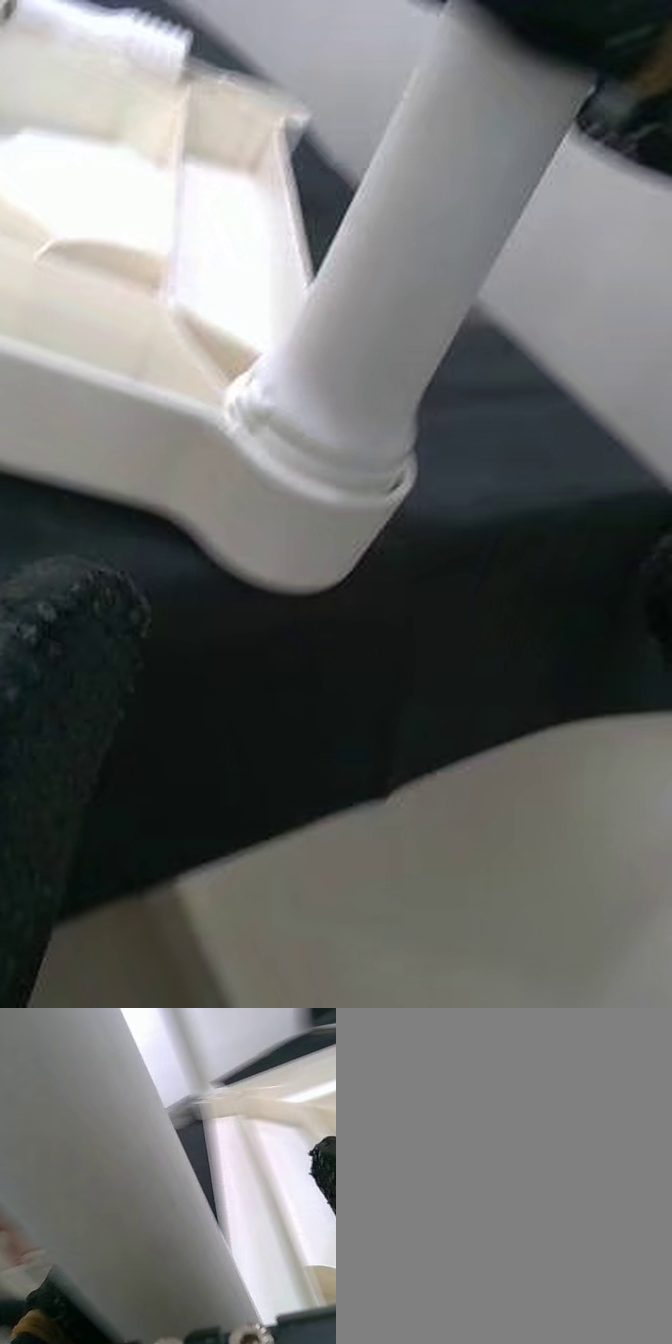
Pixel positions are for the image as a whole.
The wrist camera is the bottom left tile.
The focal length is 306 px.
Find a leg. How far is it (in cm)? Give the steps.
Location: (105, 1171)
Endpoints: (7, 1209), (175, 1134)
Size in pixels = sqrt((175 - 7)^2 + (1209 - 1134)^2) = 184 px
Physical size ≈ 3.9 cm
Depth = focal length * physical size / size in pixels = 306 * 3.9 / 184 = 6.5 cm
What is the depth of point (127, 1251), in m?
0.070
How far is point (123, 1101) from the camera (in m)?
0.061
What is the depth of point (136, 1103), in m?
0.064
